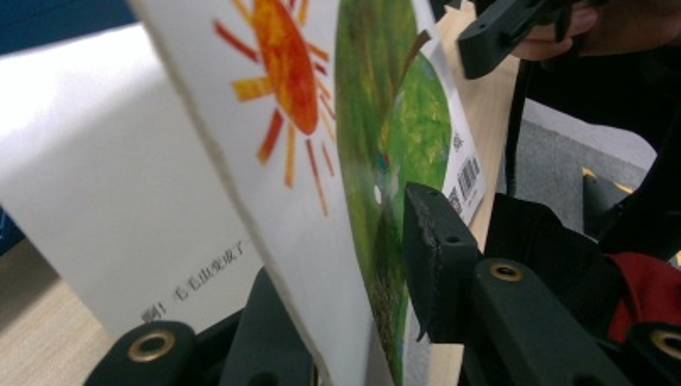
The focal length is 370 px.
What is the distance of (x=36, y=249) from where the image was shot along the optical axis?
0.149 metres

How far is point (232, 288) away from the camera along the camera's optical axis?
0.155m

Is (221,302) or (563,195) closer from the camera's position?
(221,302)

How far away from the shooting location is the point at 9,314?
0.135 meters

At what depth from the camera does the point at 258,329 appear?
0.060 m

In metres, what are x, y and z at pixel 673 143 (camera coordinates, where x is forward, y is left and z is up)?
(0.320, -0.293, 0.044)

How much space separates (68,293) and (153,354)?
11.7 centimetres

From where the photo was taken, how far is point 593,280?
27.8cm

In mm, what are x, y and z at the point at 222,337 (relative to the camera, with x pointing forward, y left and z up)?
(66, 21, -26)

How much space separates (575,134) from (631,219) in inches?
70.45

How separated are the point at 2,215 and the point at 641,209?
48.5 centimetres

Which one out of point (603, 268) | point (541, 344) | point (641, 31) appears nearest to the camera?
point (541, 344)

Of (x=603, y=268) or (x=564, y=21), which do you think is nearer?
(x=564, y=21)

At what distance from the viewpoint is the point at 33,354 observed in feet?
0.424

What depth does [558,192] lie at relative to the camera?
5.060 feet

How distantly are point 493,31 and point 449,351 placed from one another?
14.5 centimetres

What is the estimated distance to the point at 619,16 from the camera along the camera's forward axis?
0.761 ft
